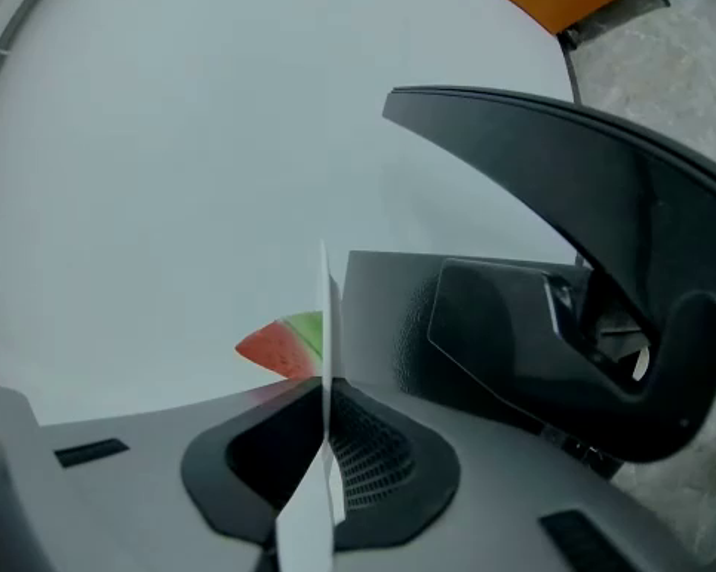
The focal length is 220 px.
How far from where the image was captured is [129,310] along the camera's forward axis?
1.107ft

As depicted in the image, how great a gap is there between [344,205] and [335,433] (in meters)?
0.375

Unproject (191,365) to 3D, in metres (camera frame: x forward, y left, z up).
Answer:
(0.392, 0.348, -0.178)

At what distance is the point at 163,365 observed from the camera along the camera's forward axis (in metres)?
0.377

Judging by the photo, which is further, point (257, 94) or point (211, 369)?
point (211, 369)

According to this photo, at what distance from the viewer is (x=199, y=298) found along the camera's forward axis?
0.372 meters

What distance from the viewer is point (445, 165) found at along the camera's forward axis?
0.422 meters

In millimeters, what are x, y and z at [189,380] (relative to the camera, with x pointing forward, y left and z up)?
(396, 364, -217)

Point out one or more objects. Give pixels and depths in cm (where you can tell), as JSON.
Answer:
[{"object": "plate", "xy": [325, 320]}, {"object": "watermelon", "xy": [285, 344], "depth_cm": 12.2}]

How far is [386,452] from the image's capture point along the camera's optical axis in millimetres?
68

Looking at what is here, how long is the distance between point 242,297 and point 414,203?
38.2cm

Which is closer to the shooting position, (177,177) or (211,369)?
(177,177)

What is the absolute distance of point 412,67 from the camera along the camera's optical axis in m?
0.367

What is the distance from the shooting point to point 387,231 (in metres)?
0.429

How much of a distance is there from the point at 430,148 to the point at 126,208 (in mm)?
642

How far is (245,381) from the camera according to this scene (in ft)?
1.391

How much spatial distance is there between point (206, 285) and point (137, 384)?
1.113 feet
